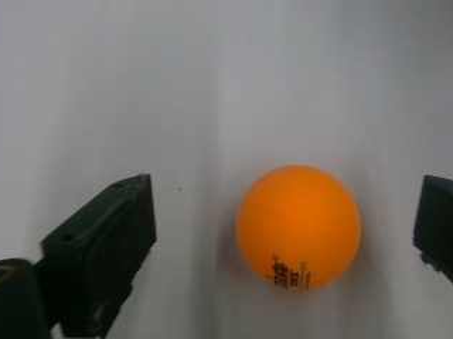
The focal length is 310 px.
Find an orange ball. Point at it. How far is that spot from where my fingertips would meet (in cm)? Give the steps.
Where the fingertips would meet: pixel (285, 187), depth: about 11.2 cm
Orange ball: pixel (299, 228), depth: about 8.7 cm
Forward = object depth - fingertip depth = 8.7 - 11.2 = -2.5 cm
Right of the fingertips: about 0.2 cm
Down from the fingertips: about 1.0 cm
Straight-line distance = sqrt(forward^2 + right^2 + down^2) = sqrt((-2.5)^2 + 0.2^2 + 1.0^2) = 2.7 cm
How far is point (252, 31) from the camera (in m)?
0.15
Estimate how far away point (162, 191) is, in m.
0.13
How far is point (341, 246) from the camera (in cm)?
9.0
